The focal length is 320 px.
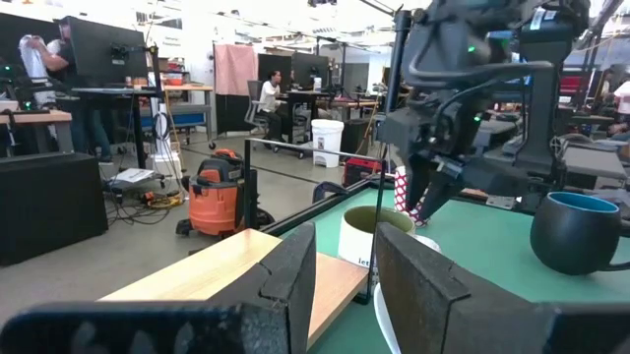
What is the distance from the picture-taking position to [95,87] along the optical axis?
234.3 centimetres

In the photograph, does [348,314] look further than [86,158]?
No

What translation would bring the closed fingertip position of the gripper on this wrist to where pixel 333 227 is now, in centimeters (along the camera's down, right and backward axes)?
(6.8, 1.8, -47.4)

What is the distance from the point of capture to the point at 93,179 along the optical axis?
2091mm

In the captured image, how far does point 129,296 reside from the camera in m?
0.312

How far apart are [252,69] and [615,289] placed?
4.404 m

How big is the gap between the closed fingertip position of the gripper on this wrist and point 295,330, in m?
0.049

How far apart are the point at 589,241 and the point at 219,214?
74.66 inches

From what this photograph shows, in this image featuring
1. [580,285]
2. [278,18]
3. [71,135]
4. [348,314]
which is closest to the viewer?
[348,314]

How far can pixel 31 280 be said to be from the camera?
1.682 metres

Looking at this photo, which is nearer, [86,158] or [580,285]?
[580,285]

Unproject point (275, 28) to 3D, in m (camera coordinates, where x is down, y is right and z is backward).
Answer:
(-2.339, -0.654, -4.870)

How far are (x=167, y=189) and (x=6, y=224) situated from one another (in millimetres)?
1215

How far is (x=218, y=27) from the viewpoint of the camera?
4.735 m

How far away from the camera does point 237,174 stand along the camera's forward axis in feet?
6.973

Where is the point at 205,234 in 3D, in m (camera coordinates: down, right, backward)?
(0.383, -0.792, -2.240)

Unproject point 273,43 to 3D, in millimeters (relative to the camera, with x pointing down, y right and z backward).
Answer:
(-2134, -697, -4962)

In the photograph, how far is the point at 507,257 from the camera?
512mm

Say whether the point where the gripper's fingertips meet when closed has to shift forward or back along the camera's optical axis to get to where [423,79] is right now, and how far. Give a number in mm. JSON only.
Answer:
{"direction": "forward", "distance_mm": 186}

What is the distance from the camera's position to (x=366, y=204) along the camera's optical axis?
0.693 meters

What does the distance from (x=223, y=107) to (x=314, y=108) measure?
4.074 ft

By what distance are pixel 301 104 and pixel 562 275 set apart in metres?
4.222

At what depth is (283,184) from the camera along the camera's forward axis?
10.756 ft

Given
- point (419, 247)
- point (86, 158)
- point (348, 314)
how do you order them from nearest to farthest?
point (419, 247) < point (348, 314) < point (86, 158)

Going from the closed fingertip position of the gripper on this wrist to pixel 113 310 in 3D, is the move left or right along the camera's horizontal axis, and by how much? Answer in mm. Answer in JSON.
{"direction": "left", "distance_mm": 33}

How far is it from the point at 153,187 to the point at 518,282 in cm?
309.3

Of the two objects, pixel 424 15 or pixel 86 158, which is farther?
pixel 86 158
